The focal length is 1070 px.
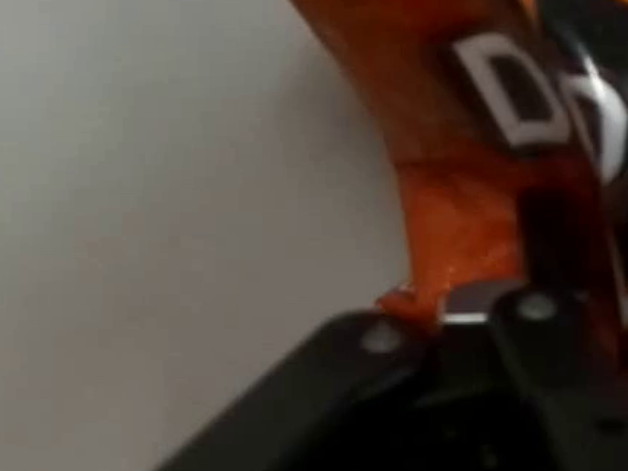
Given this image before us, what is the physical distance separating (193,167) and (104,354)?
0.042 m

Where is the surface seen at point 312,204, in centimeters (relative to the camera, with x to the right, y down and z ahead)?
(0.0, -0.7, 21.8)

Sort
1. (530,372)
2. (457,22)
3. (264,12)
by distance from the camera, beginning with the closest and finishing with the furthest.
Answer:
(530,372)
(457,22)
(264,12)

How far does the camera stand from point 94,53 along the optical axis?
0.208 metres

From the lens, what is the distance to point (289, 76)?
0.211 m

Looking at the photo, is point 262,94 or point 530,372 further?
point 262,94

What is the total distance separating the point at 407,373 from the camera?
4.57 inches

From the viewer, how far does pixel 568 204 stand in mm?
149

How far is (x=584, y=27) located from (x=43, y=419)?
0.146 m

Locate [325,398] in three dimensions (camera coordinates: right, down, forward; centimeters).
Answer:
(0.1, 1.6, 11.2)

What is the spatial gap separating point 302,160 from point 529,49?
0.286ft

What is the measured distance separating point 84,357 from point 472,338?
4.58 inches

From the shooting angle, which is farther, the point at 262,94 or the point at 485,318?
the point at 262,94

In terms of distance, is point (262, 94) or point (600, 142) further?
point (262, 94)

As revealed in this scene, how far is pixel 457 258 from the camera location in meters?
0.169

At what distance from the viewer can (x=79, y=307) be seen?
22.2 centimetres

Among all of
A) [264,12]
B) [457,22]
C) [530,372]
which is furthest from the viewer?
[264,12]

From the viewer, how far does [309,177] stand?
0.710ft

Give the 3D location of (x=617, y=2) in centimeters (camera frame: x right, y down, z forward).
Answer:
(3.8, -2.9, 13.0)

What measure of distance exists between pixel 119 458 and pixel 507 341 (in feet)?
0.429

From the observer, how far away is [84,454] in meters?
0.231

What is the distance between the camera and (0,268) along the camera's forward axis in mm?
220

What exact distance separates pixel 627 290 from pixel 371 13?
52 mm
